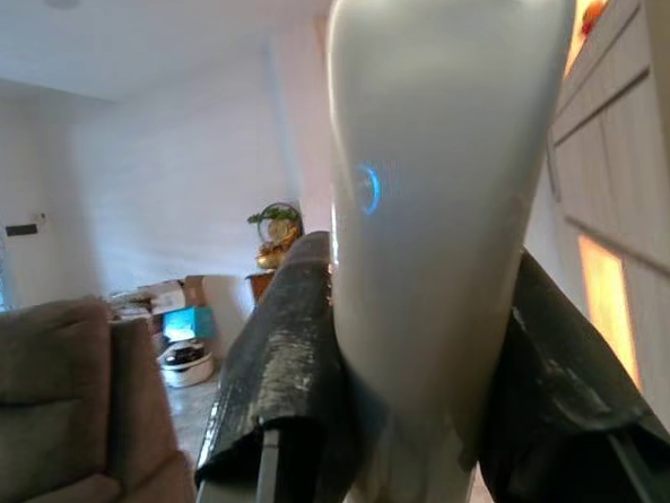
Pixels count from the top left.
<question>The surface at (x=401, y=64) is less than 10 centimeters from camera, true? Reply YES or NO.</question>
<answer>YES.</answer>
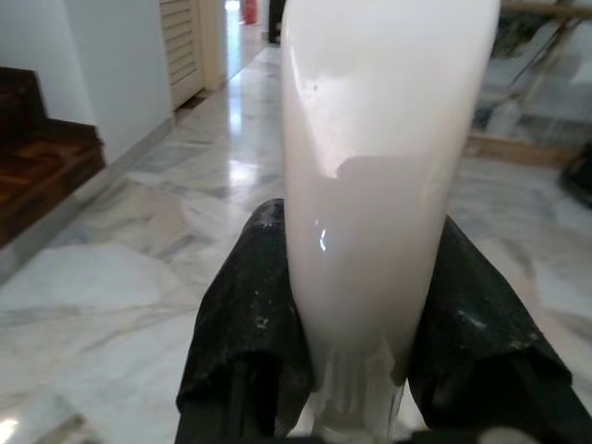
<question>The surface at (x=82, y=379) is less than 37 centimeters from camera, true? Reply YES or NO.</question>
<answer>NO.</answer>
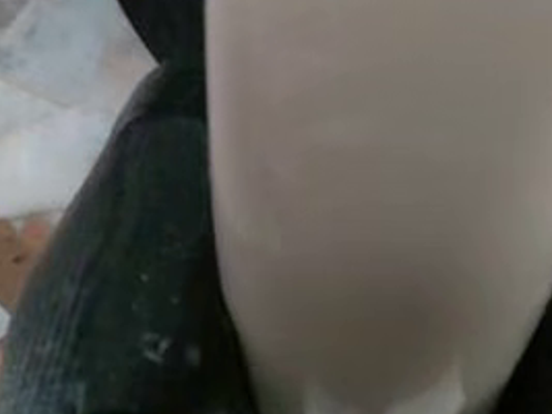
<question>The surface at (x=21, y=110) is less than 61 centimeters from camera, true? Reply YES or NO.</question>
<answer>NO.</answer>
